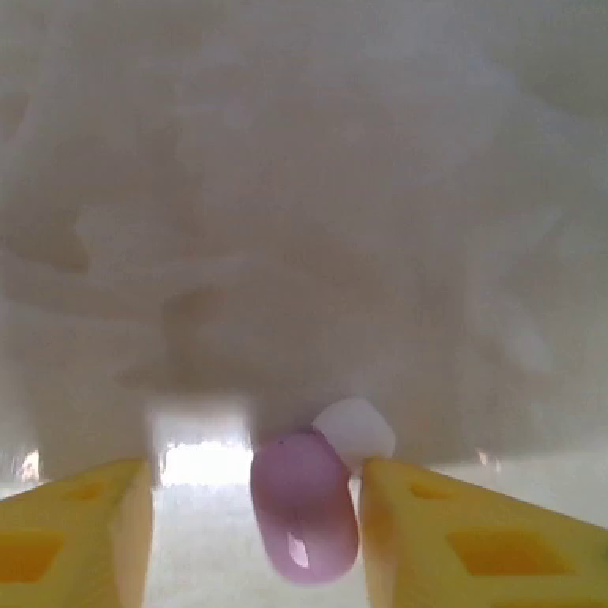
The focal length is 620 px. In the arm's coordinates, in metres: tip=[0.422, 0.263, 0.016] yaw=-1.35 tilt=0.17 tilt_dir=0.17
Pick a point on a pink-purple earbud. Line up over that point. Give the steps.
Pink-purple earbud: at (304, 509)
Where the gripper would land: (257, 489)
Gap right in the image ≈ 0.007 m
Gap up in the image ≈ 0.002 m
Image right, in the arm's axes = (cos(yaw), sin(yaw)) = (cos(-1.35), sin(-1.35)) = (0.219, -0.976)
Image up, in the arm's axes = (-sin(yaw), cos(yaw)) = (0.976, 0.219)
Move = gap right × image right + gap up × image up = 0.007 × (0.219, -0.976) + 0.002 × (0.976, 0.219) = (0.003, -0.006) m
New position = tip + move = (0.422, 0.263) + (0.003, -0.006) = (0.425, 0.257) m
Distance to move = √(0.003² + (-0.006)²) = 0.007 m
Lined up to begin with (within 0.02 m)? 0.007 < 0.02, so yes
